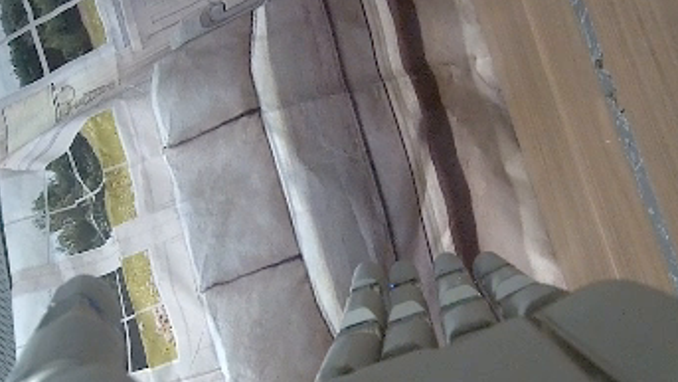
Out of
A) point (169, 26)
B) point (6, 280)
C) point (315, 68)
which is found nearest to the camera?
point (315, 68)

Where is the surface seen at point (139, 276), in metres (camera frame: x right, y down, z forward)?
(-0.275, 0.110, 0.616)

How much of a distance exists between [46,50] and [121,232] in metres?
0.376

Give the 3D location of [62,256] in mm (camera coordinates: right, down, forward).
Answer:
(-444, 100, 727)

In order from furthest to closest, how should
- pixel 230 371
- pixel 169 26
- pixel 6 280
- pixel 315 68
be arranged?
pixel 6 280 > pixel 169 26 > pixel 315 68 > pixel 230 371

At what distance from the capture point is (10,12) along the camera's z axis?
829 mm

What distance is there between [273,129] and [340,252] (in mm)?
172

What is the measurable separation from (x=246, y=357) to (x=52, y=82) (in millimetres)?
566

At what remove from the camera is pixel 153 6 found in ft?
2.533

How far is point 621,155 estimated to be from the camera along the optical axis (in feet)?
1.047

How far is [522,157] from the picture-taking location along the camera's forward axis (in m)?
0.579

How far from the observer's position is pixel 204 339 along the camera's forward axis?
0.580 metres

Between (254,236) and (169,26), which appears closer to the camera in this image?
(254,236)

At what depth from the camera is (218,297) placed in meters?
0.581

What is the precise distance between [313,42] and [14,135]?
55.4cm

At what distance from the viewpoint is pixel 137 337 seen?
642mm

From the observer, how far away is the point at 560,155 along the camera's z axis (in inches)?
17.44

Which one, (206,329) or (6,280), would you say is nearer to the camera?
(206,329)

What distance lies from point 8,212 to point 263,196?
1.586 feet

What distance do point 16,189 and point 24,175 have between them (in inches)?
1.23

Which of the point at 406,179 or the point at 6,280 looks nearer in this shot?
the point at 406,179

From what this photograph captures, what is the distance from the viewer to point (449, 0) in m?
0.637

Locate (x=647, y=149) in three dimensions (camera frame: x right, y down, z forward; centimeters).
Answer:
(20.3, -2.4, 28.6)
